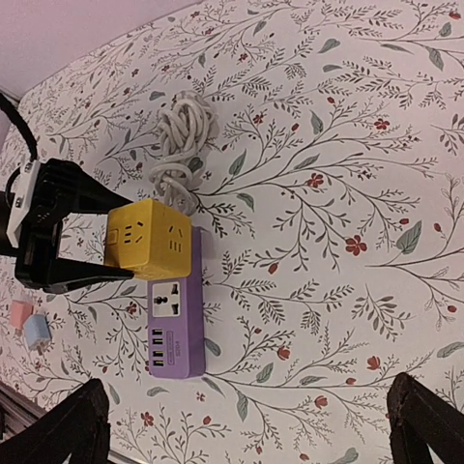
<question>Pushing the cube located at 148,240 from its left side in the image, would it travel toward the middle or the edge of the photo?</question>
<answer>the middle</answer>
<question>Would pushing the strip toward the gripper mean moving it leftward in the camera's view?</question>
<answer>no</answer>
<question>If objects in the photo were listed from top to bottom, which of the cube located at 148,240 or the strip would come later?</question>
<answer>the strip</answer>
